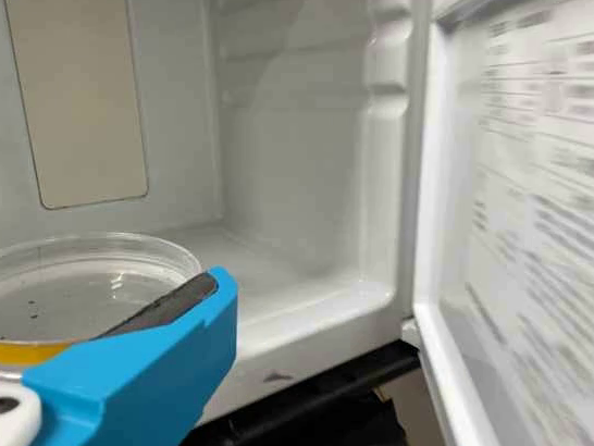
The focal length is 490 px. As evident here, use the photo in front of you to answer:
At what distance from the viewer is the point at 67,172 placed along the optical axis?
0.438 m

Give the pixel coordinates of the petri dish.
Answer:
[69,289]

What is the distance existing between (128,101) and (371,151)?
243mm

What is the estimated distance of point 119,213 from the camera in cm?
47.6

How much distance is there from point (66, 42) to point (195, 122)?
0.133 m

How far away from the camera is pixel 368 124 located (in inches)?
13.22

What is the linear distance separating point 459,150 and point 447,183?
2.6cm

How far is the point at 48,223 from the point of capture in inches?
17.39

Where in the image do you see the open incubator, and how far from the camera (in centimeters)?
[302,175], 40.4 centimeters

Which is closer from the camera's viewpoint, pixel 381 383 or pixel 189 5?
pixel 381 383

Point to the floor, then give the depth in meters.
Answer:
(248, 268), 0.414 meters

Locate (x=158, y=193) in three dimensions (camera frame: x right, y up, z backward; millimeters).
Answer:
(-140, 30, -493)

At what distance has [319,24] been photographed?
0.361 m

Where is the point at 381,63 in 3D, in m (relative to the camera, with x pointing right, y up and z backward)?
(0.054, 0.101, -0.316)

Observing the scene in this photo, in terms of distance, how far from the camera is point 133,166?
1.542ft

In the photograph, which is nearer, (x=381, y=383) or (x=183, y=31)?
(x=381, y=383)

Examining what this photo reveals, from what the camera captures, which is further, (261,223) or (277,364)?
(261,223)

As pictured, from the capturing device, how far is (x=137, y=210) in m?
0.486

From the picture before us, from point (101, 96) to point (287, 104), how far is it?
170mm

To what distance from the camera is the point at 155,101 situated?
1.527ft
